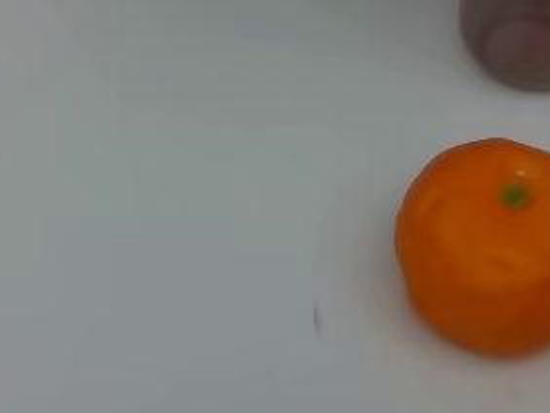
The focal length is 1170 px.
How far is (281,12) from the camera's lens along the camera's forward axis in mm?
526

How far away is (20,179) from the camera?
47.2cm

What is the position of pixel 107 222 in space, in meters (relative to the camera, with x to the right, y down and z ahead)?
(-0.066, 0.006, 0.461)

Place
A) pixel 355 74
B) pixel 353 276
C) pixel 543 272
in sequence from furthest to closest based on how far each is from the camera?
pixel 355 74 → pixel 353 276 → pixel 543 272

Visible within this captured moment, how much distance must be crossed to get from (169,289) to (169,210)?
0.04 meters

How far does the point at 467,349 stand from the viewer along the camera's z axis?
43.0 cm

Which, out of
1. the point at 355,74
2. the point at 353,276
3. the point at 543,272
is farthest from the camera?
the point at 355,74

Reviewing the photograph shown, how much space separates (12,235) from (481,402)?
0.19 metres

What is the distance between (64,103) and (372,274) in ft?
0.49

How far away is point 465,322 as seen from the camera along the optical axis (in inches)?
15.97

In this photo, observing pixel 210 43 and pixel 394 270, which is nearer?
pixel 394 270

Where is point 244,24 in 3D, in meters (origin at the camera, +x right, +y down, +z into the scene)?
(-0.013, -0.081, 0.522)

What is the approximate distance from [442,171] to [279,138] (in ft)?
0.29

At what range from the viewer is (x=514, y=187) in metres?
0.41

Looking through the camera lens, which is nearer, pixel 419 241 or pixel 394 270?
pixel 419 241

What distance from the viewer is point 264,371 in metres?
0.43

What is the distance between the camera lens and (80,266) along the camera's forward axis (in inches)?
17.70

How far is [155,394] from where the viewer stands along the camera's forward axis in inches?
16.53

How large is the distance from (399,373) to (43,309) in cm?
13.4

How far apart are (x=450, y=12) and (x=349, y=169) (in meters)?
0.10

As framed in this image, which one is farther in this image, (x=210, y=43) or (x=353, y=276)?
(x=210, y=43)

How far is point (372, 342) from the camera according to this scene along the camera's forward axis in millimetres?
433

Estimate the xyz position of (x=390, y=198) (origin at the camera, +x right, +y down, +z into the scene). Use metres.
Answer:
(0.046, -0.003, 0.470)
